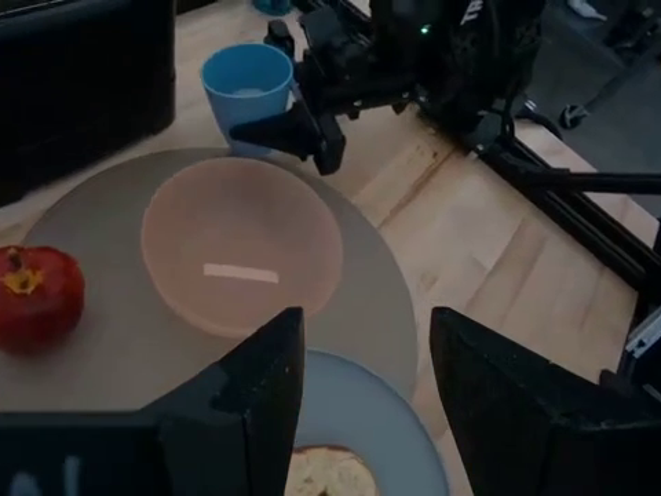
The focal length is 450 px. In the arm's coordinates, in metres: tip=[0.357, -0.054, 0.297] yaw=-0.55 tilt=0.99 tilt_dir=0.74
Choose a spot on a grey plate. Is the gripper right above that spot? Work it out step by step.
Grey plate: pixel (358, 418)
Spot straight below the gripper: (193, 478)
Offset right in the picture: about 0.136 m
Offset up in the picture: about 0.054 m
Picture right, in the arm's axes = (cos(yaw), sin(yaw)) = (cos(-0.55), sin(-0.55)) = (0.853, -0.523)
Picture up, in the arm's axes = (-sin(yaw), cos(yaw)) = (0.523, 0.853)
Move = offset right * picture right + offset up * picture up = 0.136 * (0.853, -0.523) + 0.054 * (0.523, 0.853) = (0.144, -0.025) m
Target = tip + move = (0.357, -0.054) + (0.144, -0.025) = (0.501, -0.079) m
Length of the move = sqrt(0.144^2 + (-0.025)^2) = 0.146 m
Lined up (within 0.02 m)? 0.146 >= 0.02, so no
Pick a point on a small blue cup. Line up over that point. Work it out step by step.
Small blue cup: pixel (248, 69)
Spot straight below the gripper: (193, 478)
Offset right in the picture: about -0.021 m, ignoring height (the point only appears right of the landing spot because of the viewpoint)
Offset up in the picture: about 0.359 m
Picture right, in the arm's axes = (cos(yaw), sin(yaw)) = (cos(-0.55), sin(-0.55)) = (0.853, -0.523)
Picture up, in the arm's axes = (-sin(yaw), cos(yaw)) = (0.523, 0.853)
Move = offset right * picture right + offset up * picture up = -0.021 * (0.853, -0.523) + 0.359 * (0.523, 0.853) = (0.170, 0.317) m
Target = tip + move = (0.357, -0.054) + (0.170, 0.317) = (0.527, 0.263) m
Length of the move = sqrt(0.170^2 + 0.317^2) = 0.360 m
Lined up before moving (within 0.02 m)? 0.360 >= 0.02, so no
